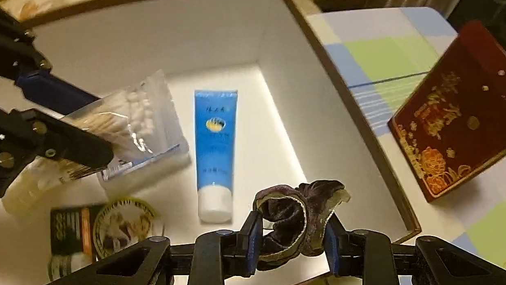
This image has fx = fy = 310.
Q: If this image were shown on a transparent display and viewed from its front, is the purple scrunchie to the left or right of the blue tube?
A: right
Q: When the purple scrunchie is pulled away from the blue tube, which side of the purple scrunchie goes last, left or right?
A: left
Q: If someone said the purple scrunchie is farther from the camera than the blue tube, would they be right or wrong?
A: wrong
